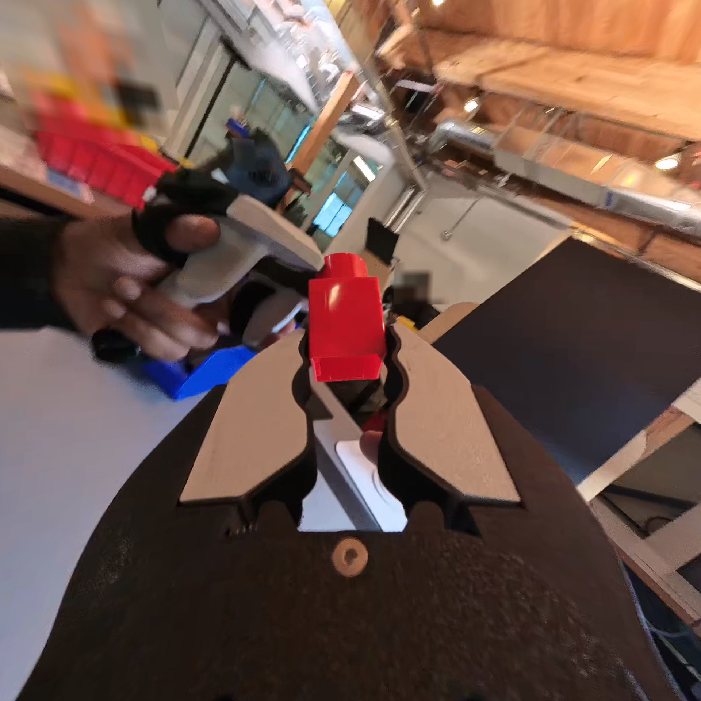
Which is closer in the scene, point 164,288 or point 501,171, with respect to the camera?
point 164,288

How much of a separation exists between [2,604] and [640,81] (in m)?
3.896

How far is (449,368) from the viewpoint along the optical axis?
100mm

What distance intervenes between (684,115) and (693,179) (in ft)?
1.973

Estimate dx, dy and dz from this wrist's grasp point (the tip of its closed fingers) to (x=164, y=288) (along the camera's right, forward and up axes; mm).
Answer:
(-112, 35, 29)

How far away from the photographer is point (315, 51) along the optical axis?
3918mm

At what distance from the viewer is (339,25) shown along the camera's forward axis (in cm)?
304.3

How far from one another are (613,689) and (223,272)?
16.4cm

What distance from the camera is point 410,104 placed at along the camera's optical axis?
13.690 ft

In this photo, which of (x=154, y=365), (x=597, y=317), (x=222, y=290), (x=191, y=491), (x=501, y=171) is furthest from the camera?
(x=501, y=171)

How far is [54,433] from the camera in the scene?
0.276 metres

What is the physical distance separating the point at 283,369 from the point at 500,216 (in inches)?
212.99

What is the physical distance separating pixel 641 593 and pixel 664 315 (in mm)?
1403

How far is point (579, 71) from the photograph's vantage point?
2496 millimetres

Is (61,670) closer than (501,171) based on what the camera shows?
Yes

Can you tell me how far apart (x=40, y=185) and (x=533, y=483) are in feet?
2.639

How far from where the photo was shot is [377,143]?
497.6cm

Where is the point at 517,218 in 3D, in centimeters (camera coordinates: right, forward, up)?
(248.8, 438.1, 196.6)

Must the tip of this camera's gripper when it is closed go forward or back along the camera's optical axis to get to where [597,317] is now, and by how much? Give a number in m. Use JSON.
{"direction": "forward", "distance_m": 0.332}

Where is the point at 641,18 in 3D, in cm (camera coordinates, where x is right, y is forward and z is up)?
(206.6, 208.7, 235.9)

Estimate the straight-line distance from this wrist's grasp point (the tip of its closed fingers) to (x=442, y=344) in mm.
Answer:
423

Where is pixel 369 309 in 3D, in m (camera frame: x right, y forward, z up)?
(0.008, 0.125, 0.018)

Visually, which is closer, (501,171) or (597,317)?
(597,317)

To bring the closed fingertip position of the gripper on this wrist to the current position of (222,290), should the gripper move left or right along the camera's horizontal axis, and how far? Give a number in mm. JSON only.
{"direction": "left", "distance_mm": 62}

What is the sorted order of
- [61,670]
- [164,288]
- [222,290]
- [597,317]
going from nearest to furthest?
[61,670] → [222,290] → [164,288] → [597,317]

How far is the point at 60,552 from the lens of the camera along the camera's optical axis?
218 mm

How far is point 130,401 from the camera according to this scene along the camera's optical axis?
1.158 ft
